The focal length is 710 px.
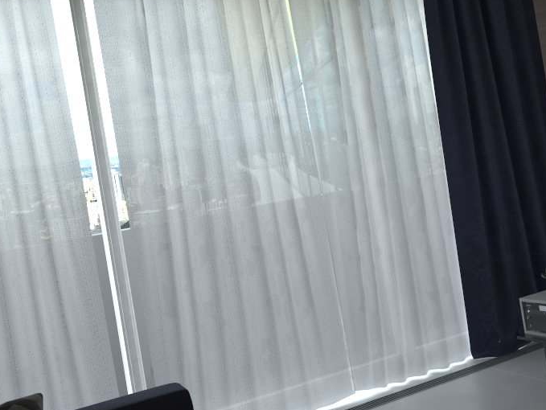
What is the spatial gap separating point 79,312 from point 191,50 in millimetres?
1483

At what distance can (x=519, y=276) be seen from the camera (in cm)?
467

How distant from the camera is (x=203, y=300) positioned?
12.5 ft

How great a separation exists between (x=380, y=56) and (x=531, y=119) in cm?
123

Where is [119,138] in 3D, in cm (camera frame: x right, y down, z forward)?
(-78, -34, 364)

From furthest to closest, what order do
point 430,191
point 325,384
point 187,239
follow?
point 430,191, point 325,384, point 187,239

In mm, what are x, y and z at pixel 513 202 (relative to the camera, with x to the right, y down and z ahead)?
(1589, -12, 4621)

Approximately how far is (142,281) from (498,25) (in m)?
2.87

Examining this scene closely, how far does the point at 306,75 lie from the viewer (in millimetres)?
4090

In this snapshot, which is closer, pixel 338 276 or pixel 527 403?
pixel 527 403

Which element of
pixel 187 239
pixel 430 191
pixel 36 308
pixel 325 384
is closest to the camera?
pixel 36 308

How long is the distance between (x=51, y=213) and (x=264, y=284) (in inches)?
45.8

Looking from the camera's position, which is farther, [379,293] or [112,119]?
[379,293]

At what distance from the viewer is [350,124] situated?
421 cm

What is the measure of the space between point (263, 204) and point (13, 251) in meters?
1.30

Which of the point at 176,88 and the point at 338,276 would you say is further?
the point at 338,276

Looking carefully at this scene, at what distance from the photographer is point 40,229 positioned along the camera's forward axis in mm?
3506

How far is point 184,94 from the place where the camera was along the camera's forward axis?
3.77 metres

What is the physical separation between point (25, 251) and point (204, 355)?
1.06 meters

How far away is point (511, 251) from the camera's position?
4.67m

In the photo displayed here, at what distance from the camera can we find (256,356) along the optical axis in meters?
3.93

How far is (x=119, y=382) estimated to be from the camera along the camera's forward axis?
3.75m

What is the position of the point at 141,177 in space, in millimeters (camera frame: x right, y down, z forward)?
(-680, -145, 3714)
